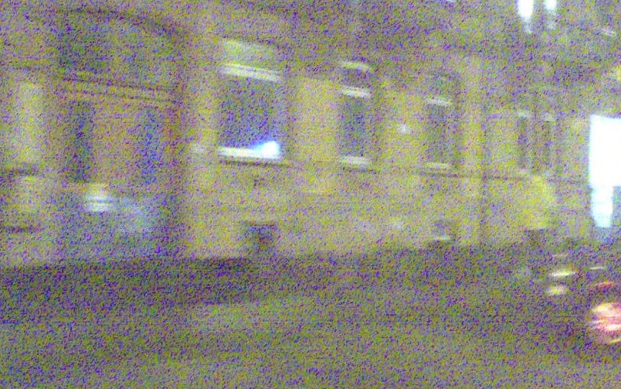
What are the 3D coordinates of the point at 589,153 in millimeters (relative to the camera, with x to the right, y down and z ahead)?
(7941, -1113, 21995)

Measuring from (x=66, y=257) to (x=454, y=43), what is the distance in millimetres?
10088

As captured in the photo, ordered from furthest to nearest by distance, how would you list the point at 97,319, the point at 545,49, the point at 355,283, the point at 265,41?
the point at 545,49 → the point at 265,41 → the point at 355,283 → the point at 97,319

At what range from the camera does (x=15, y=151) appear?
11.2 meters

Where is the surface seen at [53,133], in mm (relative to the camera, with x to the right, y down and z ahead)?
(-4027, -914, 11938)

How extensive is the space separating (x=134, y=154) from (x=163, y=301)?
4.59m

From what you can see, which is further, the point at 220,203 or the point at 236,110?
the point at 236,110

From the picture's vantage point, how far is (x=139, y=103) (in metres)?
12.9

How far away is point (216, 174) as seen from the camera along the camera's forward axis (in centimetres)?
1359

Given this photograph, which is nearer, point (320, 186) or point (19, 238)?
point (19, 238)

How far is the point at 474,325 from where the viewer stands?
27.1ft

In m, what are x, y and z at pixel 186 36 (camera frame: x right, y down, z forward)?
(-2.17, -2.64, 13.32)

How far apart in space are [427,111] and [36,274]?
11890 millimetres

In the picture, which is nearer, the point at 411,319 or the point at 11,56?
the point at 411,319

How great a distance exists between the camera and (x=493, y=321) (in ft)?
28.9

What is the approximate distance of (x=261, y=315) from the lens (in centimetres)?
828

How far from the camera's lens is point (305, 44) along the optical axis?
1497 centimetres

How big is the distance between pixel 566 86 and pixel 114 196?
13363 mm

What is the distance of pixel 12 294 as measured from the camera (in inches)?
342

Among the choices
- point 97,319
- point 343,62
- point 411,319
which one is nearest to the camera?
point 97,319

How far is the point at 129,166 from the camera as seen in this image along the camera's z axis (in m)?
12.8

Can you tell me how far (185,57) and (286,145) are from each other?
8.71 feet

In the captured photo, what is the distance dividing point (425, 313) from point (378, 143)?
8.07 meters
